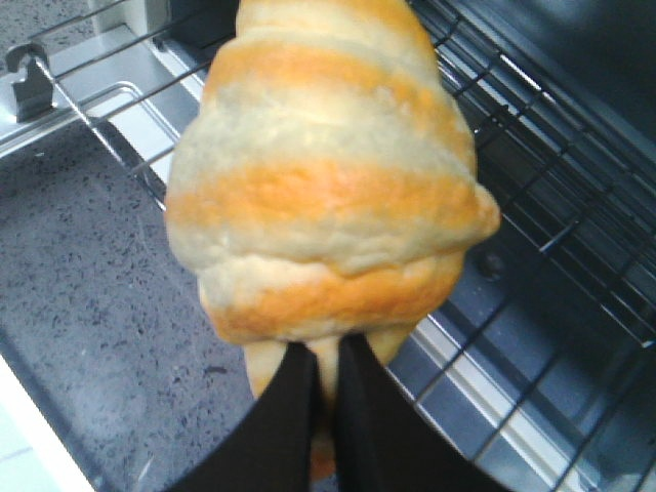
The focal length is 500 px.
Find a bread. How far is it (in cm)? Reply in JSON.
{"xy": [329, 205], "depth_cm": 10.4}
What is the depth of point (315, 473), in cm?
10.7
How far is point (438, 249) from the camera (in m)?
0.117
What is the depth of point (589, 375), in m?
0.220
